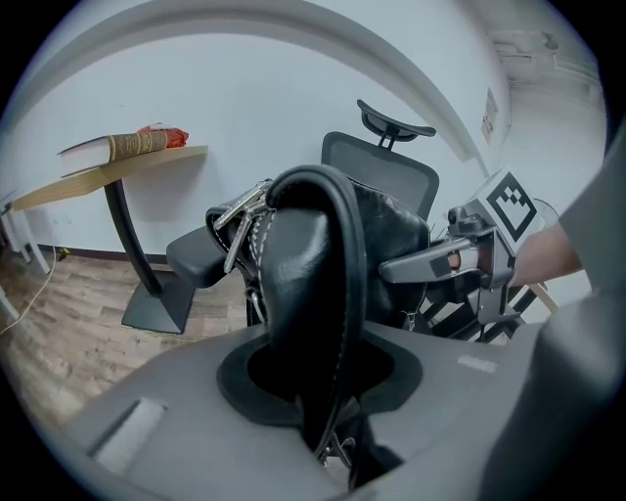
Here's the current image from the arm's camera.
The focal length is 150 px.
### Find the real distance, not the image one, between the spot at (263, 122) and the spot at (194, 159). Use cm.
35.8cm.

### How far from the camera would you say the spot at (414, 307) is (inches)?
6.3in.

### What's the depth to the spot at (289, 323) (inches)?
3.0in.

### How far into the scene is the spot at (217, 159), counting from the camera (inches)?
21.6in.

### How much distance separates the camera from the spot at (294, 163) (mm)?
670mm.

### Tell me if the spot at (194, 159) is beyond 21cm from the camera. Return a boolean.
True

